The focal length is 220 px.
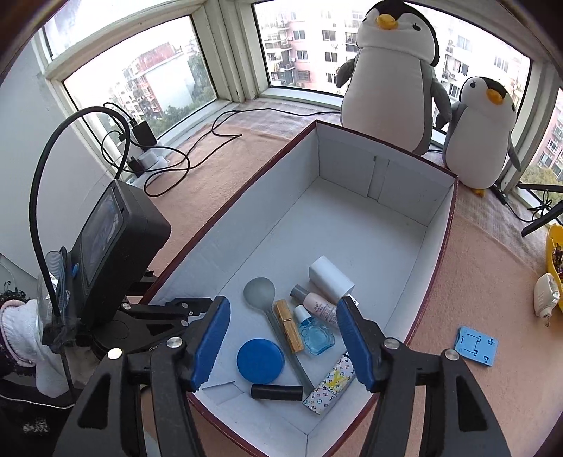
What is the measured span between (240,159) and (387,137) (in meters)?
0.271

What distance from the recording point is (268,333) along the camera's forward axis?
22.5cm

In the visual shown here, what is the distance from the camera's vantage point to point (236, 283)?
260 mm

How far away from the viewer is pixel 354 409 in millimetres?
113

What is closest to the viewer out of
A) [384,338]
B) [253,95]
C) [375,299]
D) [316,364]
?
[384,338]

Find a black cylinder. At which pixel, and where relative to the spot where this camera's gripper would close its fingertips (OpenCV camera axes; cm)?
(277, 392), offset (-0.6, 11.0, 5.0)

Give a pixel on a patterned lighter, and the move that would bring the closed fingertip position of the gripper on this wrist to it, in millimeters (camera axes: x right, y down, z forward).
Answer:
[329, 388], offset (45, 105, 45)

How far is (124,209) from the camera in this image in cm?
9.8

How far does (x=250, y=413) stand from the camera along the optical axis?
148mm

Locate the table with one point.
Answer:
[486,274]

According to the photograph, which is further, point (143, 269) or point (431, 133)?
point (431, 133)

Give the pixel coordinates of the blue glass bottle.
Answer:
(317, 334)

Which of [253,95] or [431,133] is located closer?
[431,133]

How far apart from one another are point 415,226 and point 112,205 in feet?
1.096

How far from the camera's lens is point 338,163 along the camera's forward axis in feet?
0.931

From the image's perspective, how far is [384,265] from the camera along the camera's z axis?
24.4cm

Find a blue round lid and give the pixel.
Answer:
[260,360]

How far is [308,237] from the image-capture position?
0.278 metres

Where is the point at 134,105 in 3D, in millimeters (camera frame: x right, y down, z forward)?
(-356, -334, 351)

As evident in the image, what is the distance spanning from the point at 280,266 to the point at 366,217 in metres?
0.136

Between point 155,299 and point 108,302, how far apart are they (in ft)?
0.242

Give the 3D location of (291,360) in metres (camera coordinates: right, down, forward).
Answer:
(0.009, 0.121, 0.204)

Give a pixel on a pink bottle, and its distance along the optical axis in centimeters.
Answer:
[318,306], 21.3 centimeters
